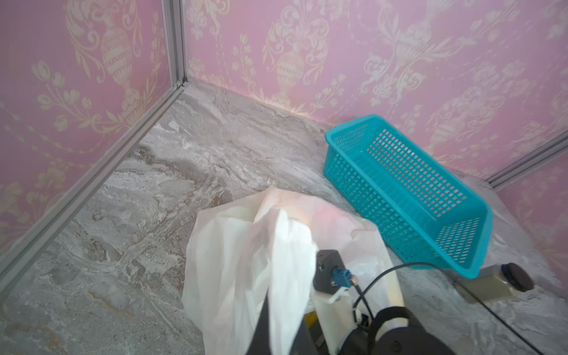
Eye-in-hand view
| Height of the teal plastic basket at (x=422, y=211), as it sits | 11 cm |
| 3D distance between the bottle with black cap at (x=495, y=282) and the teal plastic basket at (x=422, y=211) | 20 cm |
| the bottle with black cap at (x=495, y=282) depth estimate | 36 cm |
